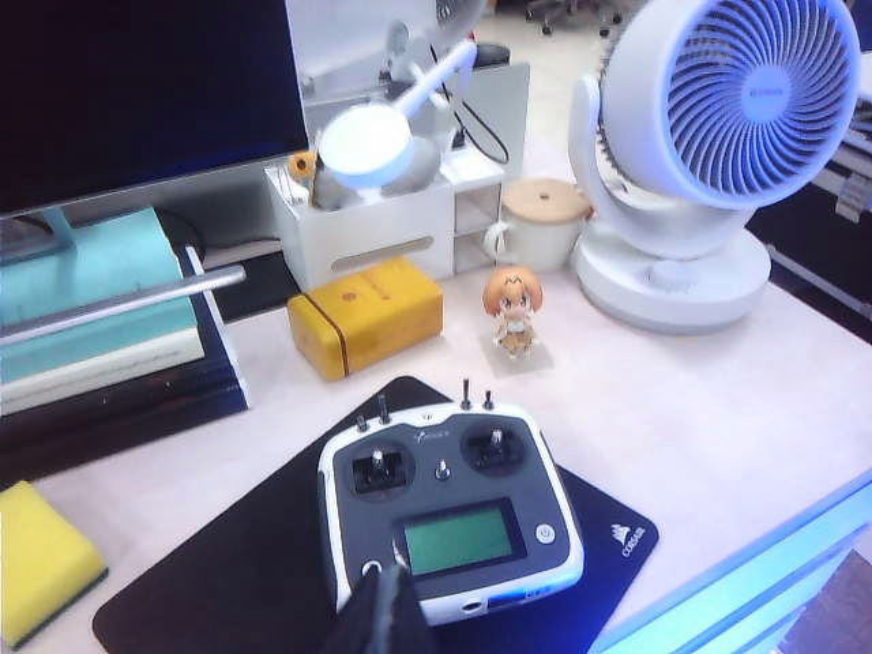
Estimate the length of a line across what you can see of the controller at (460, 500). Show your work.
Physical span ≈ 17.0 cm
Edge pixels: (322, 525), (560, 483)
Apparent span = √((560 - 322)² + (525 - 483)²) = 242 px
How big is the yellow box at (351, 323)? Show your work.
Physical span ≈ 15.1 cm
Edge pixels: (298, 345), (439, 288)
Apparent span = √((439 - 298)² + (345 - 288)²) = 152 px
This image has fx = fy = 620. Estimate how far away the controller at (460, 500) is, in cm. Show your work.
Distance = focal length · physical span / apparent span = 620 · 17.0 / 242 = 43.6 cm
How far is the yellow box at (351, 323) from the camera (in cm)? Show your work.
Distance = focal length · physical span / apparent span = 620 · 15.1 / 152 = 61.6 cm
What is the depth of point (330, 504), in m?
0.433
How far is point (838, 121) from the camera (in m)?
0.547
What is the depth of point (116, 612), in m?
0.424
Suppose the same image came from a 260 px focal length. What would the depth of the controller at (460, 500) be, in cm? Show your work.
Distance = focal length · physical span / apparent span = 260 · 17.0 / 242 = 18.3 cm
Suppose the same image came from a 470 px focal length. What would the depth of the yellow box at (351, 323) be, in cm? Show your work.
Distance = focal length · physical span / apparent span = 470 · 15.1 / 152 = 46.7 cm
